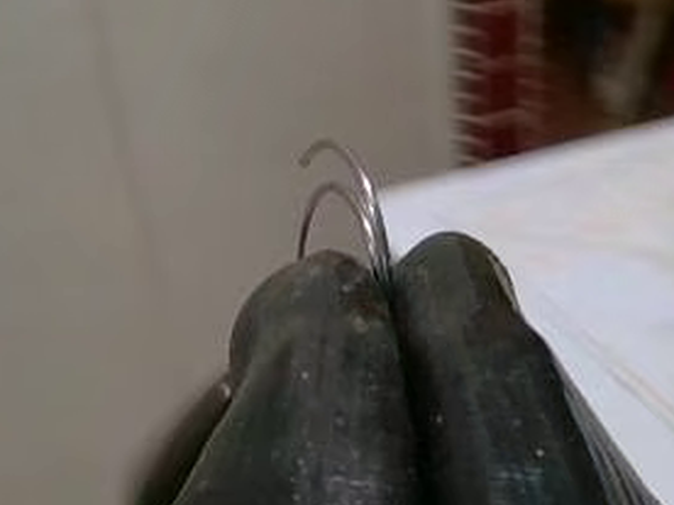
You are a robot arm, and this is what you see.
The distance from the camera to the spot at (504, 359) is 2.9 in.
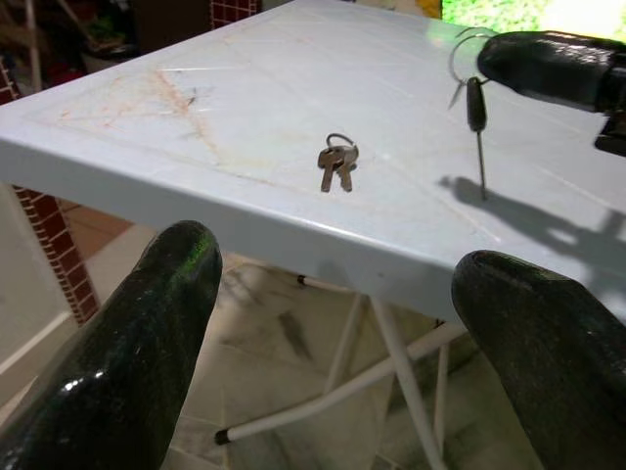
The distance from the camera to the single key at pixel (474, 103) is 9.4 in.
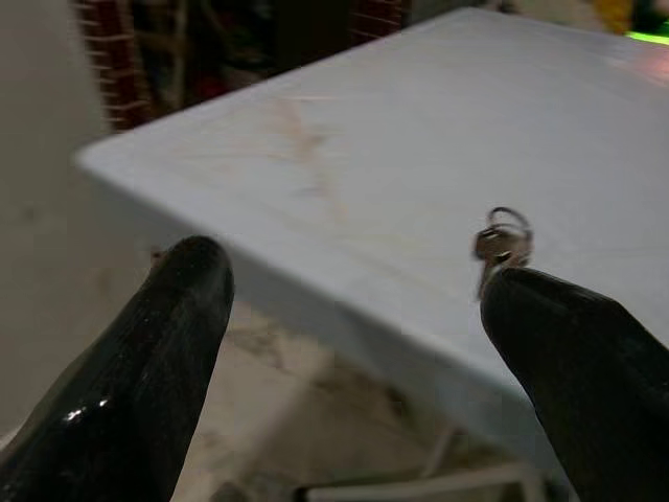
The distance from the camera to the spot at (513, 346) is 3.6 in.
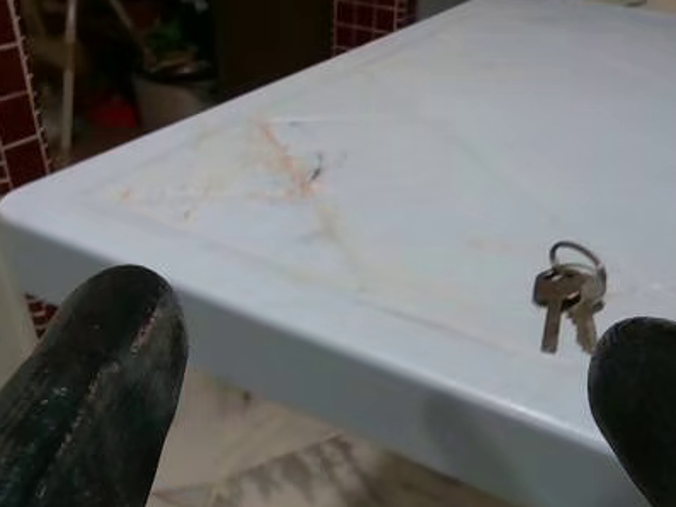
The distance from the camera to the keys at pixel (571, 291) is 11.1 in.
